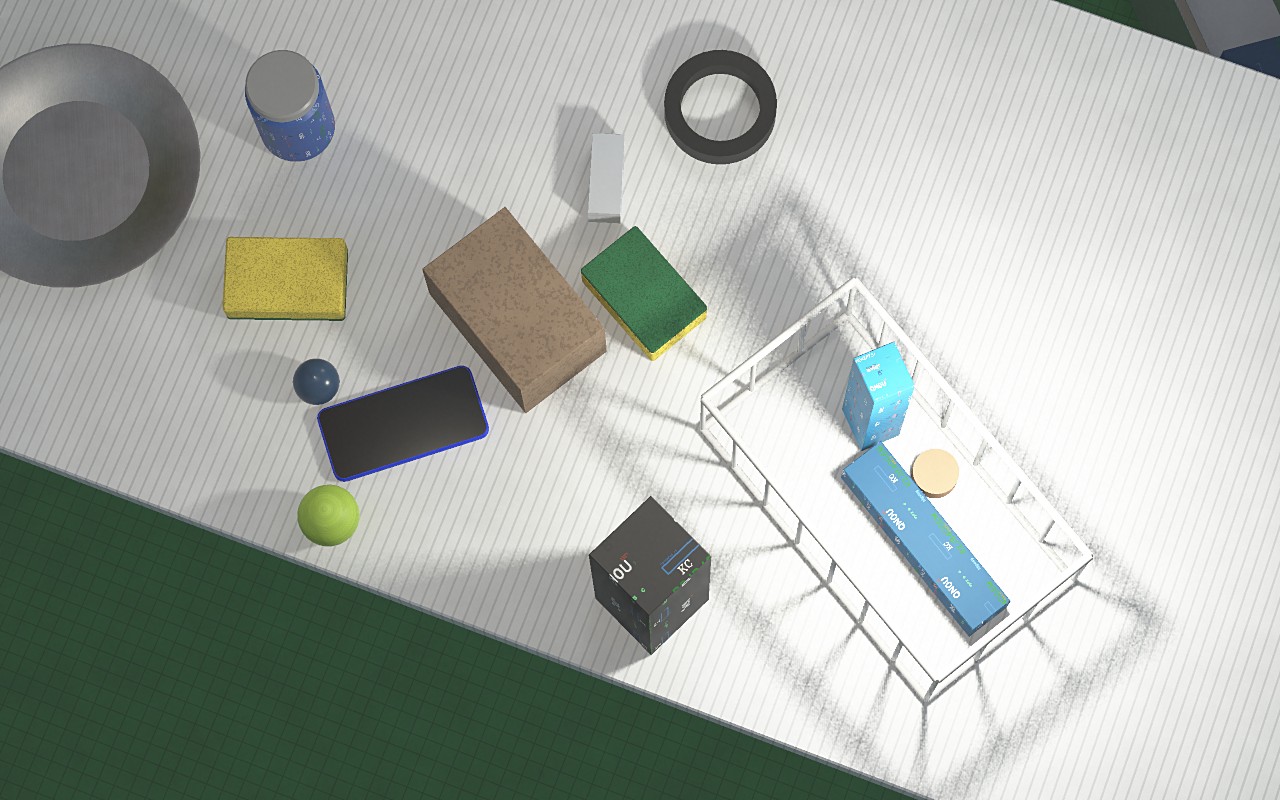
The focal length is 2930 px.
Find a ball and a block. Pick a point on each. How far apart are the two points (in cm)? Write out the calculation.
Ball: at (328, 515), depth ≈ 264.9 cm
Block: at (606, 178), depth ≈ 275.1 cm
Gap across the image ≈ 40.1 cm
Depth gap = 275.1 - 264.9 = 10.2 cm
Total distance = sqrt(gap across the image^2 + depth gap^2) = sqrt(40.1^2 + 10.2^2) = 41.4 cm
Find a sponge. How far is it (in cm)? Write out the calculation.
Position in the image: (285, 278)
Edge pixels: (224, 277), (346, 279)
Apparent size = sqrt((346 - 224)^2 + (279 - 277)^2) = 122 px
Actual size ≈ 11.4 cm
Depth = focal length * actual size / apparent size = 2930 * 11.4 / 122 = 273.8 cm
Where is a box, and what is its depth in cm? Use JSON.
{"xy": [877, 395], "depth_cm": 253.3}
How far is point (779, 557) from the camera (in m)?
2.69
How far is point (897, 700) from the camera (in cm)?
265.8
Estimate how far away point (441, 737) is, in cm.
330.4
